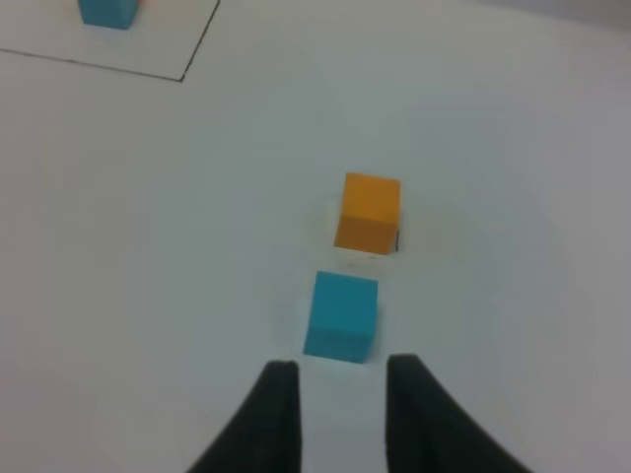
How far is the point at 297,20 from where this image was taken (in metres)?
0.592

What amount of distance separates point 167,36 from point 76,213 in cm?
21.1

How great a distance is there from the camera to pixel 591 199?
49.5 centimetres

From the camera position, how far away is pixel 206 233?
0.427 metres

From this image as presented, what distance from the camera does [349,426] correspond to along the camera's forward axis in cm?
35.6

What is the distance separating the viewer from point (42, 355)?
14.14 inches

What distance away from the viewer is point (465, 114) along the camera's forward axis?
541 mm

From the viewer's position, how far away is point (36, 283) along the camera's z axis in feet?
1.271

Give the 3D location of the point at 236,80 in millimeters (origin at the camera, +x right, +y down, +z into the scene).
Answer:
(-72, -138, 529)

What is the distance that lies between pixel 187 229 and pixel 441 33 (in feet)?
1.141

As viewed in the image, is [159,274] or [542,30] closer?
[159,274]

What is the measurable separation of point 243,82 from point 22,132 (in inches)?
7.16

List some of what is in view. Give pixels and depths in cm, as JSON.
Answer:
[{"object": "light blue cube", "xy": [342, 315], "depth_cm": 36.2}, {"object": "orange cube", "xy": [370, 211], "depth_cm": 41.1}]

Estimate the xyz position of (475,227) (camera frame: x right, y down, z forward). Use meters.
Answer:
(0.121, -0.008, 0.463)

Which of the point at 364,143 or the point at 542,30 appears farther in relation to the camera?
the point at 542,30

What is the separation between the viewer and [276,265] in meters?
0.419

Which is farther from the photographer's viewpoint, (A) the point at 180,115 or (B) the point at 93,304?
(A) the point at 180,115

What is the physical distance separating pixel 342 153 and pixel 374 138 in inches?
1.35
